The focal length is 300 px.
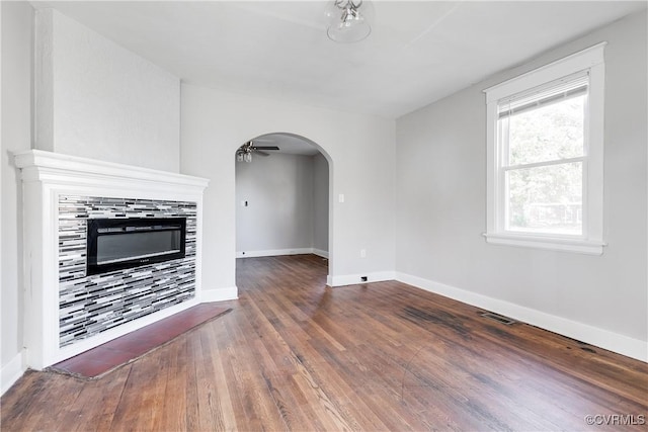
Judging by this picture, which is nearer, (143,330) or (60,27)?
(60,27)

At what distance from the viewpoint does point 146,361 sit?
211 cm

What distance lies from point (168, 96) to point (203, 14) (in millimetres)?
1207

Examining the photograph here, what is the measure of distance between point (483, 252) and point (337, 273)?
74.4 inches

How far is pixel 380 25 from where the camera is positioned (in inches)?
90.4

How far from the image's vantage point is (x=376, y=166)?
181 inches

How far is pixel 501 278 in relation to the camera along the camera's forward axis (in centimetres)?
314

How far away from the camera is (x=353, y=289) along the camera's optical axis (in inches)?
161

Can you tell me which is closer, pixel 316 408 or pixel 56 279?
pixel 316 408

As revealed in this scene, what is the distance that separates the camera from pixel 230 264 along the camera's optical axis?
3635 mm

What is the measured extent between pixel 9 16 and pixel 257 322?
2.82 meters

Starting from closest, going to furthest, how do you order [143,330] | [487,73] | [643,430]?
[643,430] → [143,330] → [487,73]

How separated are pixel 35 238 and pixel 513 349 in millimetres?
3502

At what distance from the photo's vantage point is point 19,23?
1.97 m

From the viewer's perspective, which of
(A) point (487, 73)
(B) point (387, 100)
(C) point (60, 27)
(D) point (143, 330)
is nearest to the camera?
(C) point (60, 27)

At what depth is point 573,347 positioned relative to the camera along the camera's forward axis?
2.34 m

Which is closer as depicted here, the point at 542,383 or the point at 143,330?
the point at 542,383

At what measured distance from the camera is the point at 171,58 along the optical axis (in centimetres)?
280

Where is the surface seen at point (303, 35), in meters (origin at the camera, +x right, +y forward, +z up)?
(-0.17, 2.42, 1.45)

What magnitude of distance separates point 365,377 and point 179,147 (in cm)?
291

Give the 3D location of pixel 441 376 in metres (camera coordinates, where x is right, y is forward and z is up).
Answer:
(0.76, 1.93, -1.03)

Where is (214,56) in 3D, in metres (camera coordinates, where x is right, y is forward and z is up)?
(-1.01, 2.75, 1.47)

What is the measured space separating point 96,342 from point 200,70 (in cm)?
260
